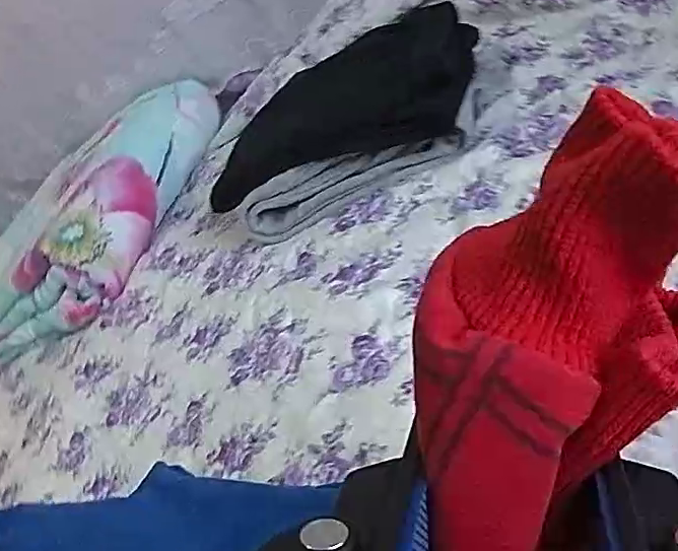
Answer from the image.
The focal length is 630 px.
Query: I want to know how far the spot at 31,405 is from the camera. I need it in millimeters. Roughly is fine.
Result: about 646 mm
Query: Give an estimate of the distance between the spot at 31,405 and the spot at 359,275. I need it in millimeters. Roughly is fine.
Result: about 443 mm
Query: I'd like the distance from the camera to the spot at 359,275. I need it in millimeters. Roughly is fine.
Result: about 462 mm
Query: whats closer to the camera the spot at 246,290 or the spot at 135,452
Result: the spot at 135,452
Query: How far back from the lens is the spot at 300,338 (millimeters)? Roughly is fine.
Result: about 445 mm
Query: What depth does the camera see the spot at 526,421 at (millimeters)? Roughly is fine.
Result: about 80 mm
Query: distance from the spot at 246,290 to the spot at 562,495 (millimeters)? Roughly is fine.
Result: about 483 mm
Query: Need depth of the spot at 562,495 from the camera. I need it in millimeters. Roughly is fine.
Result: about 89 mm
